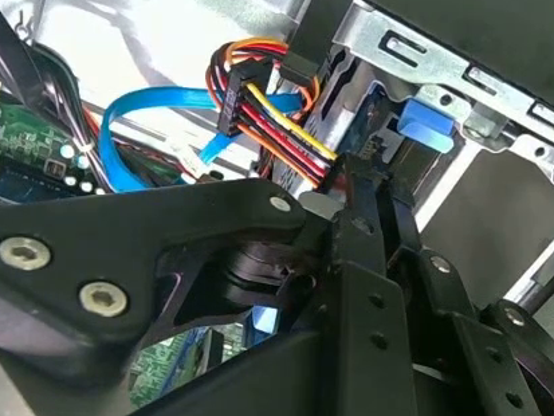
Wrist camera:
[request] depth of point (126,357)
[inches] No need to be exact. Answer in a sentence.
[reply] In this image, the depth of point (126,357) is roughly 3 in.
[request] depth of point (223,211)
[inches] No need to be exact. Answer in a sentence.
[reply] In this image, the depth of point (223,211) is roughly 4 in.
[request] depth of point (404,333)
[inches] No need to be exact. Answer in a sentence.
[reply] In this image, the depth of point (404,333) is roughly 3 in.
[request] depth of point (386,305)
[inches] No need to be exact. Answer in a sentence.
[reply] In this image, the depth of point (386,305) is roughly 4 in.
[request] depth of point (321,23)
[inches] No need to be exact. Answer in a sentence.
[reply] In this image, the depth of point (321,23) is roughly 5 in.
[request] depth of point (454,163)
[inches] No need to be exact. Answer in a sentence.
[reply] In this image, the depth of point (454,163) is roughly 6 in.
